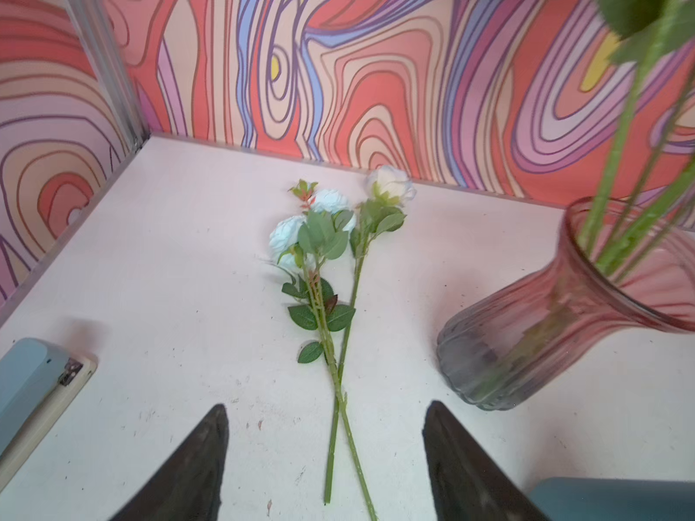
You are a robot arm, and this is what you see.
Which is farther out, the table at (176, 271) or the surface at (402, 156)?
The surface at (402, 156).
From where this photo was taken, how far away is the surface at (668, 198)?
About 205 millimetres.
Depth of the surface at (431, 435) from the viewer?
About 93 millimetres.
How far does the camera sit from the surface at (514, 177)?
About 595 millimetres.
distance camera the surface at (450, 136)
About 540 millimetres.
